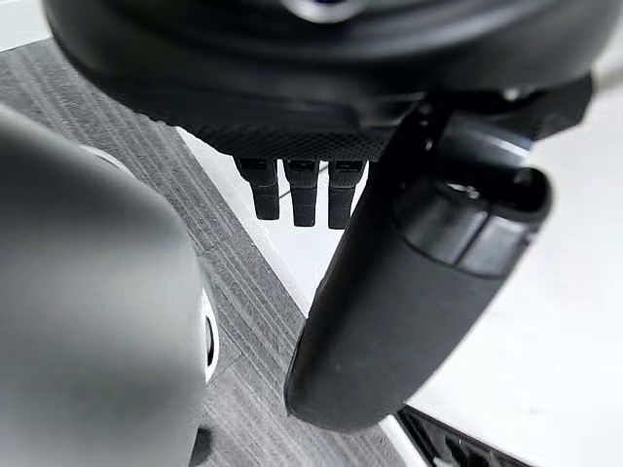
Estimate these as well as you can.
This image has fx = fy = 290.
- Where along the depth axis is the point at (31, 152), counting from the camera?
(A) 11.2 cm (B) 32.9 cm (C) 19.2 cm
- (A) 11.2 cm
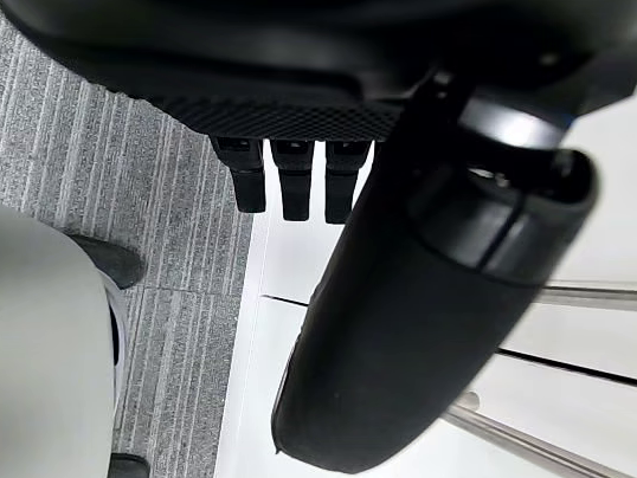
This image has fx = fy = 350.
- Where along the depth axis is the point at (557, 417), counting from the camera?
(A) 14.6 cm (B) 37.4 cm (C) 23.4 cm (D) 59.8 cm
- (A) 14.6 cm
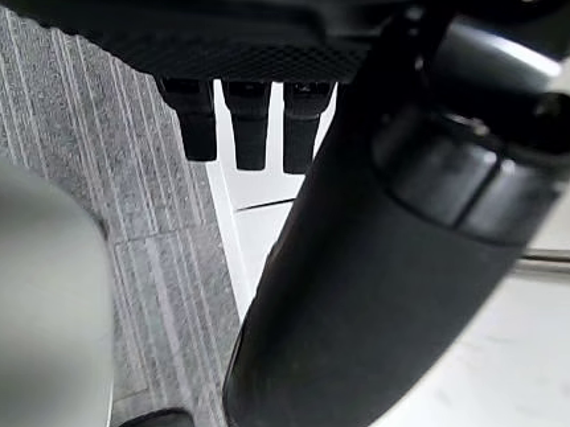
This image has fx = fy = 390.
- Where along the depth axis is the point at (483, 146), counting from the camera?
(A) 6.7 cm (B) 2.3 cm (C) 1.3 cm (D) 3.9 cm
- (D) 3.9 cm
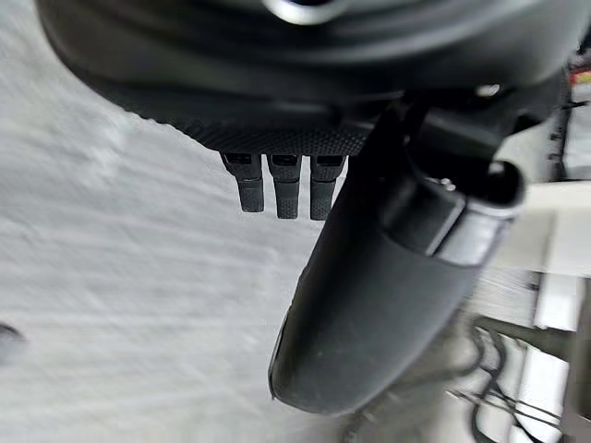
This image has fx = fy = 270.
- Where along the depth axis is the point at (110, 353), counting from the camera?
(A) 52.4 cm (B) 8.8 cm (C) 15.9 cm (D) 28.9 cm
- (A) 52.4 cm
